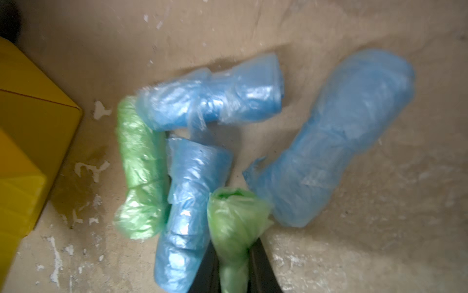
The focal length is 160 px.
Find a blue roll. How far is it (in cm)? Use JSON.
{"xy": [241, 94], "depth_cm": 10.4}
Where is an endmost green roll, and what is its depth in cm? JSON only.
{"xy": [140, 219], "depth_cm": 12.6}
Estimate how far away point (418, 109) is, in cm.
10.3
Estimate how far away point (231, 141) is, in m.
0.141
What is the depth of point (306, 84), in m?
0.125
